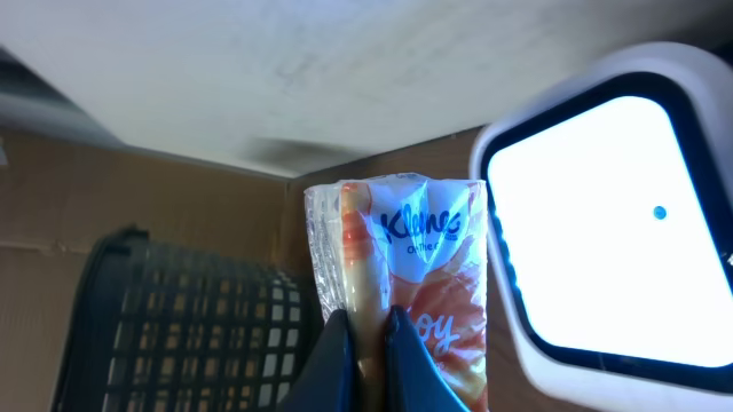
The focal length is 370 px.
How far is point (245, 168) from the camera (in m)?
0.868
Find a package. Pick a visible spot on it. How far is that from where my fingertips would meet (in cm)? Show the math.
Where the fingertips would meet: at (362, 340), depth ≈ 9.5 cm
Package: at (397, 224), depth ≈ 8.5 cm
Ahead = object depth - fingertip depth = 8.5 - 9.5 = -1.0 cm
Right of the fingertips ≈ 0.8 cm
Down from the fingertips ≈ -3.0 cm
Distance = √(ahead² + right² + down²) = √((-1.0)² + 0.8² + (-3.0)²) = 3.3 cm
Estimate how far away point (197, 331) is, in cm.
41.5
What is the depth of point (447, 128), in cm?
30.5
